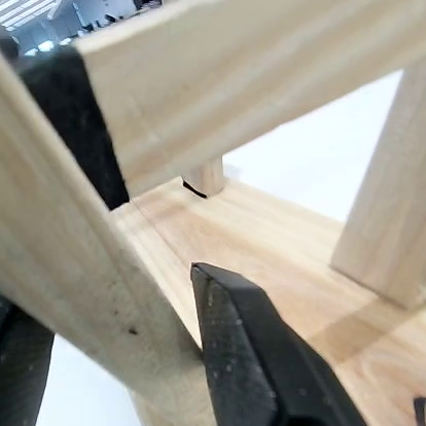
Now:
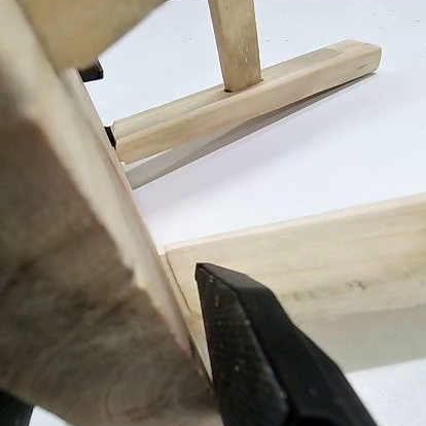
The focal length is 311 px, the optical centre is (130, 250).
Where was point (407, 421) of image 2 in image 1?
out of view
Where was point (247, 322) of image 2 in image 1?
on the gripper
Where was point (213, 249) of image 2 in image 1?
hidden
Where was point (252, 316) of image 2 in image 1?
on the gripper
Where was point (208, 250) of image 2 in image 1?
hidden
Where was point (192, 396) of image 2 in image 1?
on the gripper
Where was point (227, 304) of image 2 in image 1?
on the gripper
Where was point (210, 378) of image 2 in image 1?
on the gripper
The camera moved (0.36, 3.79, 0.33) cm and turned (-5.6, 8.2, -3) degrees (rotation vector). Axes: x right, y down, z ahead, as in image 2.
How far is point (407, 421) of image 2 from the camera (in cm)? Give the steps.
In image 1: out of view, so can't triangulate
Depth ≈ 10.0 cm
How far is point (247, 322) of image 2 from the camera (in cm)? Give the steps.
In image 1: it moves with the camera, so can't triangulate
Depth ≈ 6.5 cm
